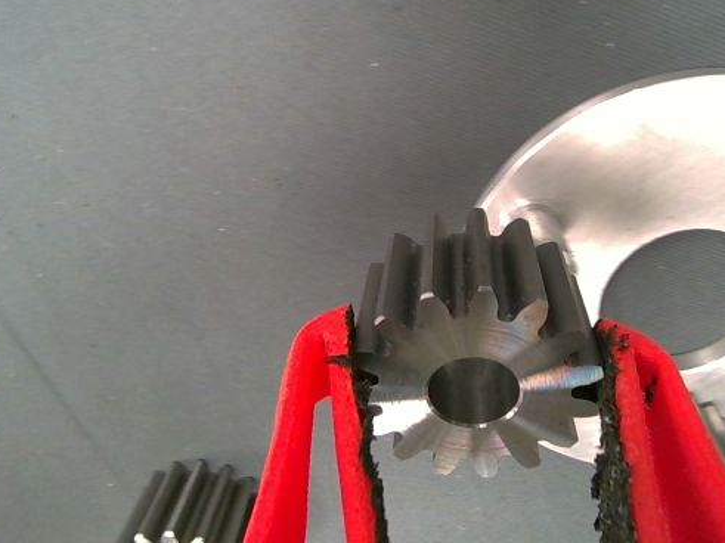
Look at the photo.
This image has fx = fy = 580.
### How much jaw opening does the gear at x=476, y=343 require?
Close to 35 millimetres.

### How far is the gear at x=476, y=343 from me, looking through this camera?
The depth is 86 millimetres.

